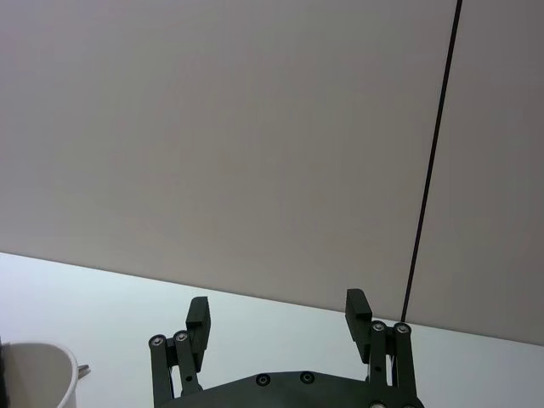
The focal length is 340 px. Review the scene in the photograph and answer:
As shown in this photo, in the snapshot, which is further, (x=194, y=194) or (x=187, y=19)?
(x=194, y=194)

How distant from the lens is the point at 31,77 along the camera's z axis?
42.3cm

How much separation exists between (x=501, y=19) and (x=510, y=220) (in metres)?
0.17

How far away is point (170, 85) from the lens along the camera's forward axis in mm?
369

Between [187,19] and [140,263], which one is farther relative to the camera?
[140,263]

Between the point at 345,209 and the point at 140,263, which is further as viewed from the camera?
the point at 140,263

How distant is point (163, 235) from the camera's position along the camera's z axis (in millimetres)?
450

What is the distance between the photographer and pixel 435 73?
11.28 inches

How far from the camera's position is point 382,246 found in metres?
0.36

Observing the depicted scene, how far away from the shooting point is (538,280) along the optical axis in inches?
12.71

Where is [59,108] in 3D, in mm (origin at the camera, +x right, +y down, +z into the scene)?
(-271, -124, 427)

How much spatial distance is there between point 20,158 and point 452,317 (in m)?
0.60

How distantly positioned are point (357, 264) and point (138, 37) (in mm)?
348

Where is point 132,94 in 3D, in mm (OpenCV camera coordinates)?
(-161, -128, 389)

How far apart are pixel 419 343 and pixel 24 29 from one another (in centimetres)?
58.0

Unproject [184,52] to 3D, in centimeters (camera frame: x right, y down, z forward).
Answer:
(-9.1, -16.0, 35.0)

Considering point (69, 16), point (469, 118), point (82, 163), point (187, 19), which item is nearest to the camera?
point (469, 118)

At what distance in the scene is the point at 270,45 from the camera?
32.1 cm

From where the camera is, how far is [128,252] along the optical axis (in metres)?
0.48

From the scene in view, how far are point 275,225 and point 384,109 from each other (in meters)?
0.17

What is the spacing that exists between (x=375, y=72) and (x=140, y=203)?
0.32m

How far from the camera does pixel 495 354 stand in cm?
33.2

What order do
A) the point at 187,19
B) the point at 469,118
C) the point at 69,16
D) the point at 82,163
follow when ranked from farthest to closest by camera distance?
the point at 82,163 > the point at 69,16 > the point at 187,19 > the point at 469,118
